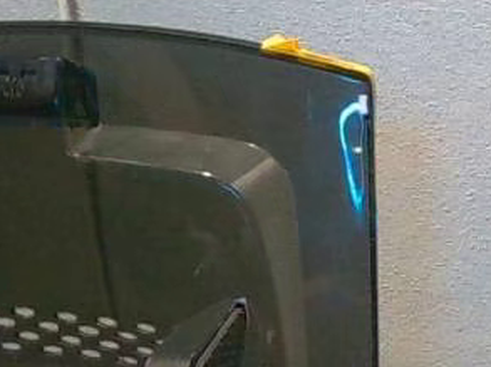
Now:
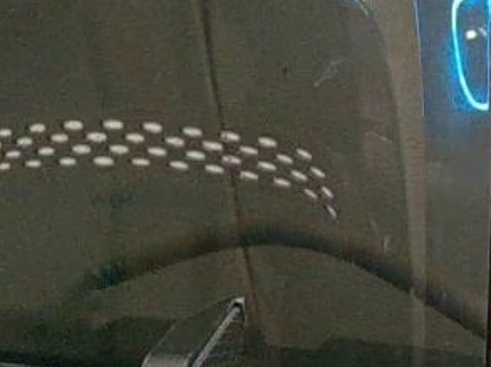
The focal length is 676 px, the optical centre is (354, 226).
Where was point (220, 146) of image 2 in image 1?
[97, 331]
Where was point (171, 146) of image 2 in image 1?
[45, 331]
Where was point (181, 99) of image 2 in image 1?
[57, 284]
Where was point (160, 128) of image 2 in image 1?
[32, 312]
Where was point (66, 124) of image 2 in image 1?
out of view
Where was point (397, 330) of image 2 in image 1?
out of view
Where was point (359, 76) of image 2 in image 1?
[239, 263]
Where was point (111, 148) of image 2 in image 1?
out of view
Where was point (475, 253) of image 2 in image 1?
out of view
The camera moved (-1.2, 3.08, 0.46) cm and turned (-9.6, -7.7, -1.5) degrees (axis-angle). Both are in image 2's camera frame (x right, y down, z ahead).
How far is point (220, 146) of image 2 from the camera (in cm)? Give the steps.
Same point in image 1: (97, 331)
Lens distortion: small
Without the rotation = (97, 331) rotated by (9.6, 7.7, 1.5) degrees = (198, 210)
Parallax in y = 210 - 146 = 64 px
Pixels from centre = 210 - 226 = -16 px
Depth = (focal length * move down - pixels from centre * move ahead) / parallax = (676 * 3.08 - (-16) * 0.46) / 64 = (2082.08 - (-7.36)) / 64 = 2089.44 / 64 = 32.6 cm
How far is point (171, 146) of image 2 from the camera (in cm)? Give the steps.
Same point in image 1: (45, 331)
Lens distortion: small
Without the rotation = (45, 331) rotated by (9.6, 7.7, 1.5) degrees = (151, 208)
Parallax in y = 208 - 146 = 62 px
Pixels from centre = 208 - 226 = -18 px
Depth = (focal length * move down - pixels from centre * move ahead) / parallax = (676 * 3.08 - (-18) * 0.46) / 62 = (2082.08 - (-8.28)) / 62 = 2090.36 / 62 = 33.7 cm
